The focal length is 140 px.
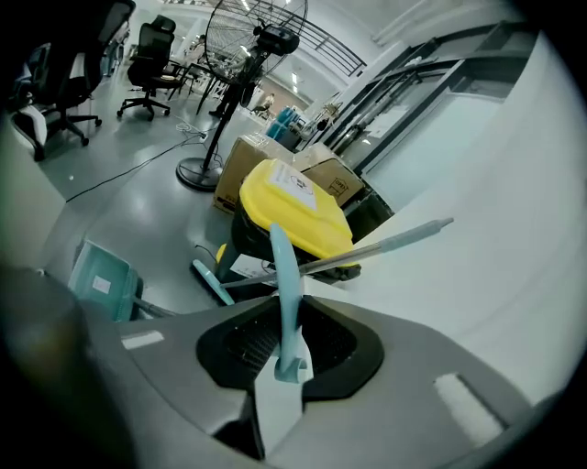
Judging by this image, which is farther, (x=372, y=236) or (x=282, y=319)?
(x=372, y=236)

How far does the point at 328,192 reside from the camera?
78.5 centimetres

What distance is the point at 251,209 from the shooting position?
0.865 ft

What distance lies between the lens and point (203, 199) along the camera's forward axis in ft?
2.733

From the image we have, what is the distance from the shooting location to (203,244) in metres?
0.666

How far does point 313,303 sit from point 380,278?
30.2cm

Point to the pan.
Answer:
(98, 284)

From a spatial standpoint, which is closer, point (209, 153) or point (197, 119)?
point (209, 153)

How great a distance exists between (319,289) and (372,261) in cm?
18.0

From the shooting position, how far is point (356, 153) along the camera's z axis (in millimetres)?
1364

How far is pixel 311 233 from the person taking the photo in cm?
31.3

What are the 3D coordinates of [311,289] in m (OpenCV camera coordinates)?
(0.034, 0.116, 0.261)

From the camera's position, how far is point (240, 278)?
18.07 inches

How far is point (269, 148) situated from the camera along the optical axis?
751 mm

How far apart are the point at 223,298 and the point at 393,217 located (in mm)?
678

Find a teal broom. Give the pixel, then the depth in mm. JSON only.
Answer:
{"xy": [212, 280], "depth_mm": 498}

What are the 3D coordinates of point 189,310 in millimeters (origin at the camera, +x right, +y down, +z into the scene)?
(-436, 330, 446)

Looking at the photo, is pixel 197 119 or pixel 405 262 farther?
pixel 197 119

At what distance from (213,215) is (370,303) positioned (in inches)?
36.41
